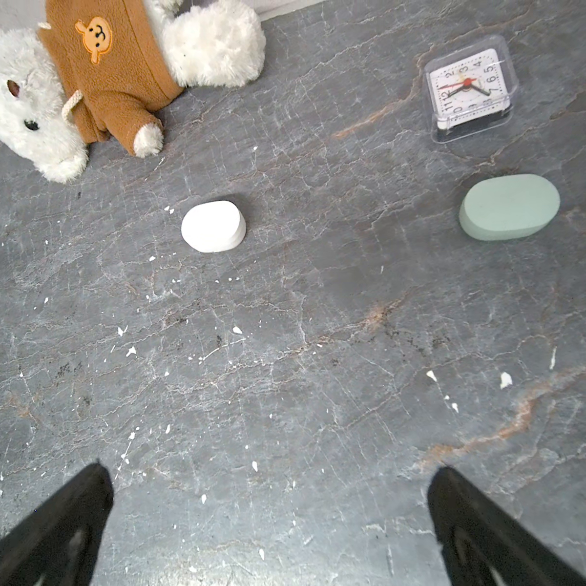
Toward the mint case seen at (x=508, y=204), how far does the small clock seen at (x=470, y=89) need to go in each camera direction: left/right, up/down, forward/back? 9 millimetres to the right, then 96 millimetres down, then 31 millimetres back.
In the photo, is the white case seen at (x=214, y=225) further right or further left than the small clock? Left.
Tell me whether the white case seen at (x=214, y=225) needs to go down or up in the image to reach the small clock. Up.
